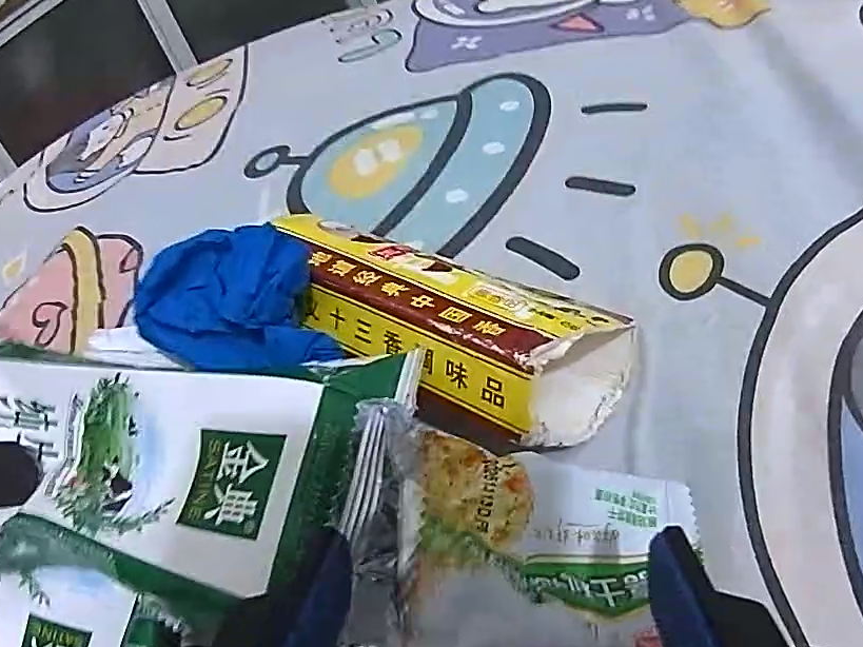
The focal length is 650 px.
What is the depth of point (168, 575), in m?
0.125
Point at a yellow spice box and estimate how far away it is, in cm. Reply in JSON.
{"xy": [542, 366], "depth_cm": 15.1}
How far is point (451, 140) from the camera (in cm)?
30.1
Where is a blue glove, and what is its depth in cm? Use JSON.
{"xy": [214, 299], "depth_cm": 17.0}
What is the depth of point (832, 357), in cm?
17.7
